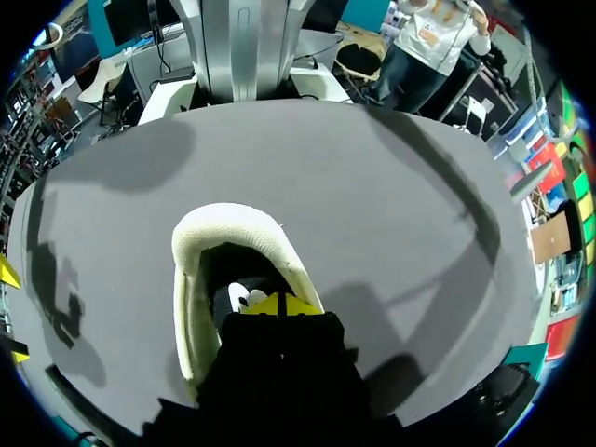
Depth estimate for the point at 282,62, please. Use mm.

477 mm.

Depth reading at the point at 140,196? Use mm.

185 mm.

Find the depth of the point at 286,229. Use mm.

195 mm.

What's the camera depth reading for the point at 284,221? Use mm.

198 mm.

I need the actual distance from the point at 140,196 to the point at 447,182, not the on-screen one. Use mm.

467 mm.

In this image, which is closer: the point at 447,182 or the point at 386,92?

The point at 447,182.

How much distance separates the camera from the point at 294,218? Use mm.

201 mm.

